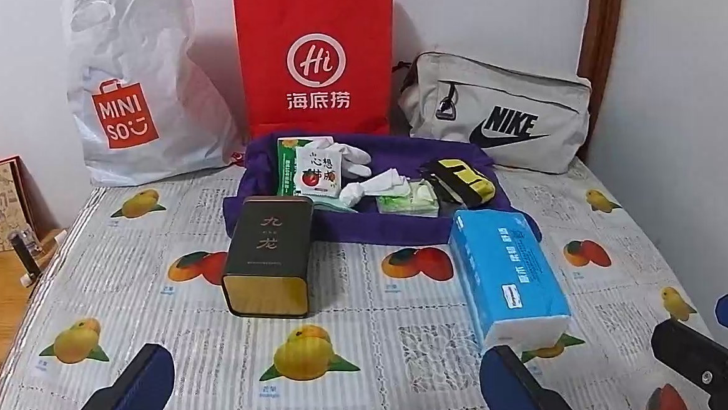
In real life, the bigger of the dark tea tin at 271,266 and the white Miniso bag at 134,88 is the white Miniso bag.
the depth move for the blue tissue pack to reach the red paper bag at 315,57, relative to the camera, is farther
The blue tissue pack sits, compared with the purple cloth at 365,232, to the right in the photo.
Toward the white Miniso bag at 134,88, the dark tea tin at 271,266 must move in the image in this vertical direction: up.
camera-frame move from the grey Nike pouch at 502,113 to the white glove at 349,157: 25.1 centimetres left, 8.9 centimetres down and 2.8 centimetres back
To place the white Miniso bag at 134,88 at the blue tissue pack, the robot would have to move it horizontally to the right in the image.
